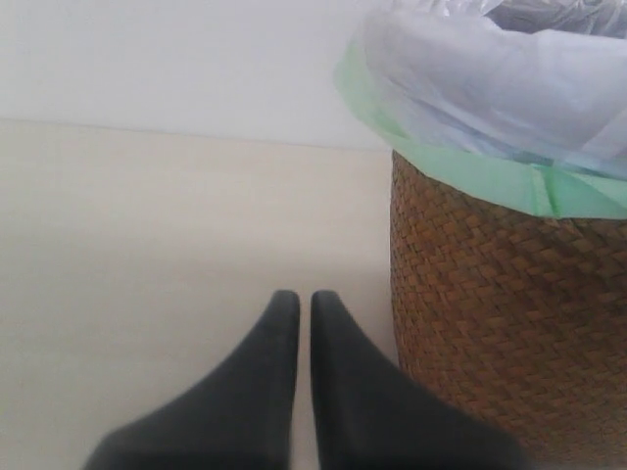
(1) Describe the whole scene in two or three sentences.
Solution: A brown woven basket stands on the right side of a plain, pale beige surface, with whitish and light green plastic bags draped over its rim. Behind the surface is a plain white wall-like background. Two dark, blurry gripper fingers reach in from the bottom edge, and the rest of the surface is empty.
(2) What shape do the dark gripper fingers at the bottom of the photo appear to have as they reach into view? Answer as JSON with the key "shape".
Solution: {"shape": "tapered"}
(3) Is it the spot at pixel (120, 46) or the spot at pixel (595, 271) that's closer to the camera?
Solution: The spot at pixel (595, 271)
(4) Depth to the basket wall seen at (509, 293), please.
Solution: Roughly 8.4 inches
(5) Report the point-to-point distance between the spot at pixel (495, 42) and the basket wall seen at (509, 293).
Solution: Roughly 4.2 inches
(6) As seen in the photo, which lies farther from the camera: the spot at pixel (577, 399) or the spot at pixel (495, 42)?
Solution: The spot at pixel (577, 399)
